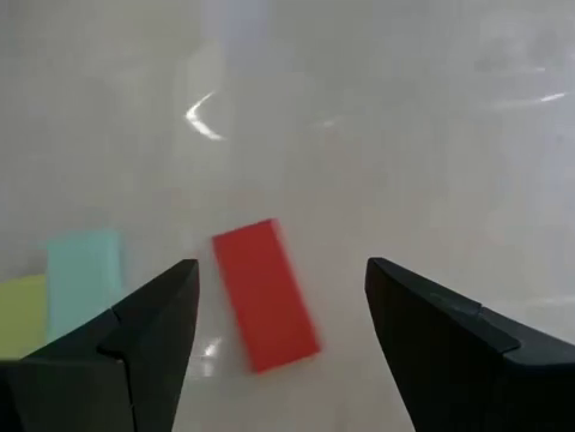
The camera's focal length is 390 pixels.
The Euclidean distance from the gripper fingertips to the yellow-green block near (x=10, y=315) is 12.3 centimeters.
Counting only the direction the gripper points, the teal block near (x=85, y=282) is ahead of the jaw tips by 4.6 centimeters.
The forward offset of the red block near (x=264, y=292) from the gripper's fingertips along the gripper's axis is 4.6 centimeters.
The up/down offset of the teal block near (x=85, y=282) from the tool axis, in the gripper's frame, is 2.9 centimeters down.
In the camera picture, the jaws need to travel toward the red block near (x=264, y=292) by going down.
